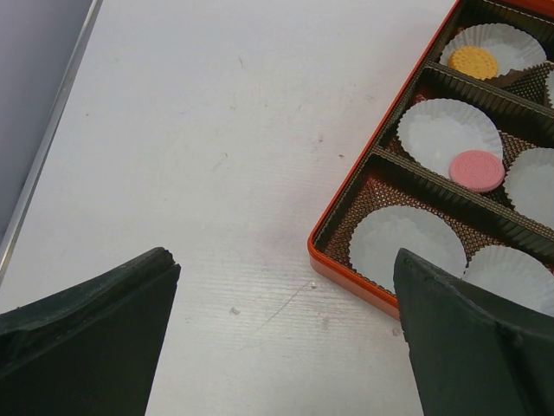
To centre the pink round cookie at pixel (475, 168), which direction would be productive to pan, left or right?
right
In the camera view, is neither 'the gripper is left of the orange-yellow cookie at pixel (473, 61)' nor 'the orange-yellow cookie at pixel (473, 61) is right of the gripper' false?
yes
